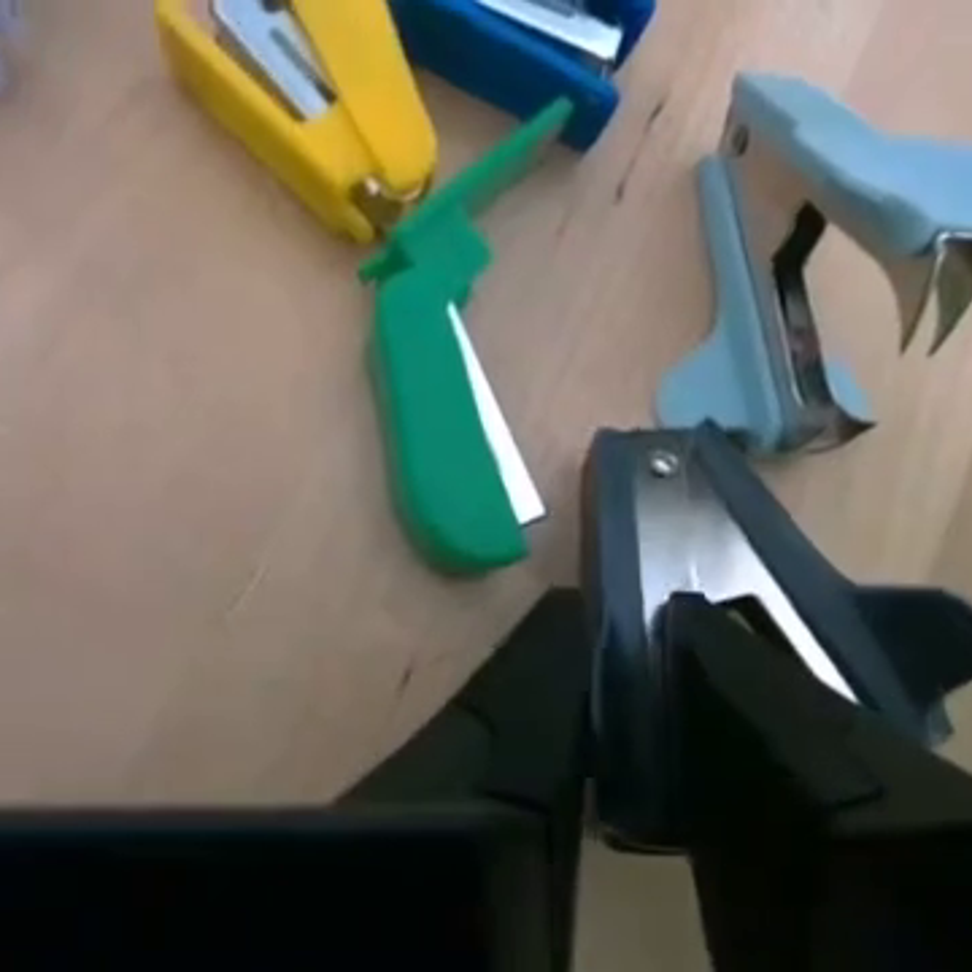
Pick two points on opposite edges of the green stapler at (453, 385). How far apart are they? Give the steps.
True size ≈ 5.4 cm
Opposite edges: (441, 569), (468, 165)
Size in pixels = √((468 - 441)² + (569 - 165)²) = 405 px
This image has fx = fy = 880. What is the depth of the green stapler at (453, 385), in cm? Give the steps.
Distance = focal length × true size / size in pixels = 880 × 5.4 / 405 = 11.7 cm
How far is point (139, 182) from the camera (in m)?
0.118
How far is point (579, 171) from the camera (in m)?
0.136
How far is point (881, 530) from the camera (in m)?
0.140
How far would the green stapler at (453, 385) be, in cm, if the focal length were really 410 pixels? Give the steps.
Distance = focal length × true size / size in pixels = 410 × 5.4 / 405 = 5.5 cm
